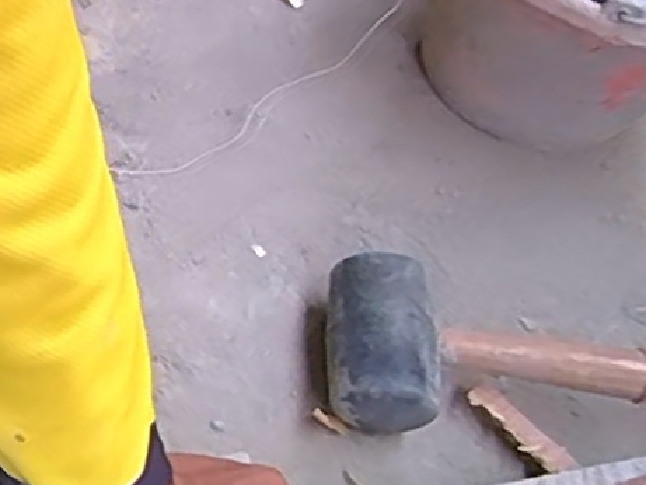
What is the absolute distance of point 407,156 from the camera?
0.670m

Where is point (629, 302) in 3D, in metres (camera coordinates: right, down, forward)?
(0.194, 0.036, 0.653)

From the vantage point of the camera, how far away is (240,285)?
1.848 ft

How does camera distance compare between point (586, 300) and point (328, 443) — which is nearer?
point (328, 443)

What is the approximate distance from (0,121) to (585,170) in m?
0.587

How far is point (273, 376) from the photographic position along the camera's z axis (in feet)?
1.761

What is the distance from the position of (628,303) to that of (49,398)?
480 millimetres

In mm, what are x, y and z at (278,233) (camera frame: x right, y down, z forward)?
(-31, -6, 595)

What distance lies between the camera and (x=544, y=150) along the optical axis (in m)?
0.696

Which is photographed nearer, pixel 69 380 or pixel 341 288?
pixel 69 380

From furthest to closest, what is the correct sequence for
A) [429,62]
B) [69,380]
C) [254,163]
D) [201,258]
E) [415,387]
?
[429,62]
[254,163]
[201,258]
[415,387]
[69,380]

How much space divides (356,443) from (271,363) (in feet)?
0.209

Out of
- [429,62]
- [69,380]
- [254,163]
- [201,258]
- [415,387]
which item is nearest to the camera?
[69,380]

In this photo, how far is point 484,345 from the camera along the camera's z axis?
53.4 centimetres

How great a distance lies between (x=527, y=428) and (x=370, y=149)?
22.0 centimetres

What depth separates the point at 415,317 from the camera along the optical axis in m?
0.513

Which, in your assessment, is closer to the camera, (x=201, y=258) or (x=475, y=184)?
(x=201, y=258)

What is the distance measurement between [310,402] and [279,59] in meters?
0.280

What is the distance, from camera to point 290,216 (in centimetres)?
60.8

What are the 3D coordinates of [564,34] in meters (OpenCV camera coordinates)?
(0.143, -0.129, 0.580)

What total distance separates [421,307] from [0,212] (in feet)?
1.105

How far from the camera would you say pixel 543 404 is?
59.5 cm

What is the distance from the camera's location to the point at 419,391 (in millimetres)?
494
